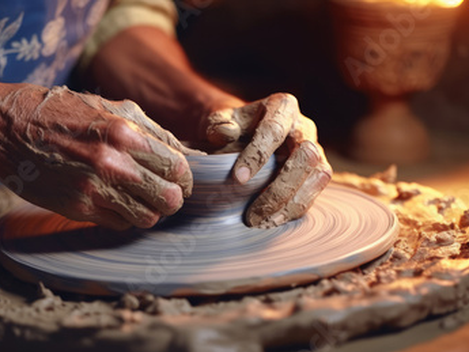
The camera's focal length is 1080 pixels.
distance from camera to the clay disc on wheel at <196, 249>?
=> Depth: 778 millimeters.
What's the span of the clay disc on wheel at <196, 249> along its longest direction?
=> close to 285 millimeters
